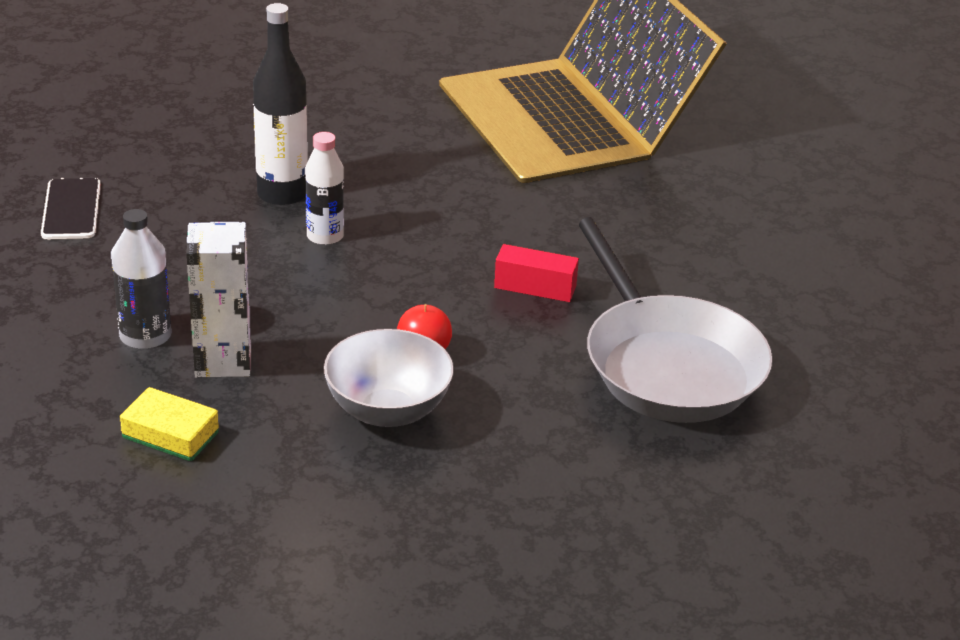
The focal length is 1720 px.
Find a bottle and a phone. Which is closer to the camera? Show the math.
Bottle: pixel (141, 284), depth ≈ 220.2 cm
Phone: pixel (71, 208), depth ≈ 251.0 cm
Depths: 220.2 < 251.0
Closer to the camera: bottle
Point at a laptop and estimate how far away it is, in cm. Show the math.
Pixel: (593, 91)
Opposite edges: (490, 146), (714, 32)
Size in the image = √((714 - 490)² + (146 - 32)²) = 251 px
Real size ≈ 39.0 cm
Distance from the camera = focal length · real size / size in the image = 1720 · 39.0 / 251 = 267.3 cm
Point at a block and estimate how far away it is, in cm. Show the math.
Pixel: (536, 273)
Opposite edges: (496, 265), (576, 280)
Size in the image = √((576 - 496)² + (280 - 265)²) = 81 px
Real size ≈ 11.4 cm
Distance from the camera = focal length · real size / size in the image = 1720 · 11.4 / 81 = 242.1 cm
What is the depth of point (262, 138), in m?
2.501
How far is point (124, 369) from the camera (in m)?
2.224
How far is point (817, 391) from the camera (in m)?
2.249
